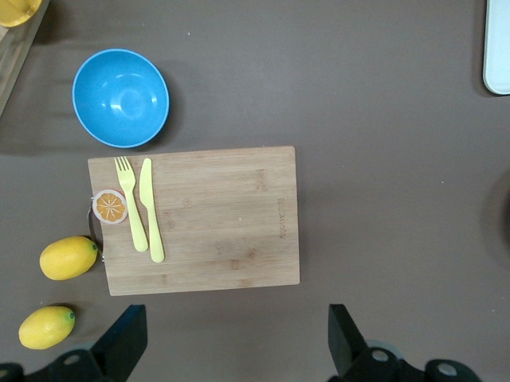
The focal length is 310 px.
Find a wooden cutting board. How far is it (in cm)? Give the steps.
Position in the image: (227, 202)
Edges: (101, 226), (296, 215)
Size in pixels = sqrt((296 - 101)**2 + (226 - 215)**2) = 195 px
Physical size ~ 32.2 cm
Depth = focal length * physical size / size in pixels = 310 * 32.2 / 195 = 51.2 cm
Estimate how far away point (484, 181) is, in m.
0.523
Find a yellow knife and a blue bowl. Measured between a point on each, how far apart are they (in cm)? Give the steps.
Yellow knife: at (146, 175), depth ~ 49.0 cm
Blue bowl: at (121, 99), depth ~ 46.6 cm
Offset across the image ~ 11.9 cm
Depth offset = 49.0 - 46.6 = 2.4 cm
Total distance = sqrt(offset across the image**2 + depth offset**2) = sqrt(11.9**2 + 2.4**2) = 12.1 cm
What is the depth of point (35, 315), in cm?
49.7
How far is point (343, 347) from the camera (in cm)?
12.1
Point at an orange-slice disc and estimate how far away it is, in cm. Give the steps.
Position in the image: (108, 204)
Edges: (109, 189), (109, 224)
Size in pixels = 224 - 189 = 35 px
Physical size ~ 5.6 cm
Depth = focal length * physical size / size in pixels = 310 * 5.6 / 35 = 49.6 cm
